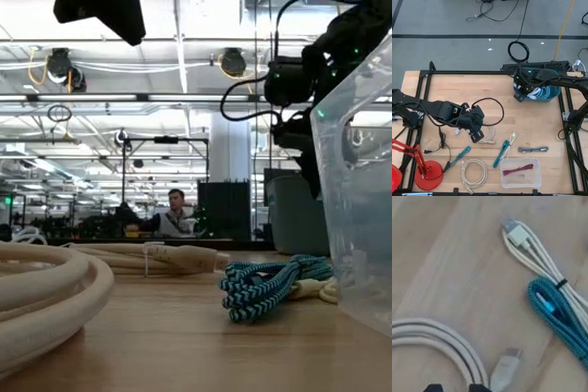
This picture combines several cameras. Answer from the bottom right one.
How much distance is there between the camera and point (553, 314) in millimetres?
341

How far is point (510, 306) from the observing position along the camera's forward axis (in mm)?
347

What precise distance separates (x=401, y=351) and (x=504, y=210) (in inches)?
6.89

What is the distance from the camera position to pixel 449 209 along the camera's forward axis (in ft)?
1.193

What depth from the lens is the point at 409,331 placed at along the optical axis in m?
0.309

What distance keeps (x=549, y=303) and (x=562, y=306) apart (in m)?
0.013

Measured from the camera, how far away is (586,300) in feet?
1.190

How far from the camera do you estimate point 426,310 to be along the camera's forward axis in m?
0.327

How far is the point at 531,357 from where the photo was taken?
33.6 centimetres

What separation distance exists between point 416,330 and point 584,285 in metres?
0.170

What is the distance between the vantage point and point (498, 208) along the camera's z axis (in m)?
0.375

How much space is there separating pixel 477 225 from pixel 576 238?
100 millimetres

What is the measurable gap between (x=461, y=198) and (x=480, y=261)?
6.9 centimetres

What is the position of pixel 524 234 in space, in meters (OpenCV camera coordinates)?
(0.031, -0.056, 0.363)

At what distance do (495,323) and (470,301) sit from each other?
1.23 inches

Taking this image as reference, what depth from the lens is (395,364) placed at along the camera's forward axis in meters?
0.305

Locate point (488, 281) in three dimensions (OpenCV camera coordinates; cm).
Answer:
(-0.2, -1.1, 34.9)

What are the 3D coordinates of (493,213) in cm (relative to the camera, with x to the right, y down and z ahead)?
(0.1, -8.0, 37.3)

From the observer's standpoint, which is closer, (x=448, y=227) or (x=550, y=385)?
(x=550, y=385)
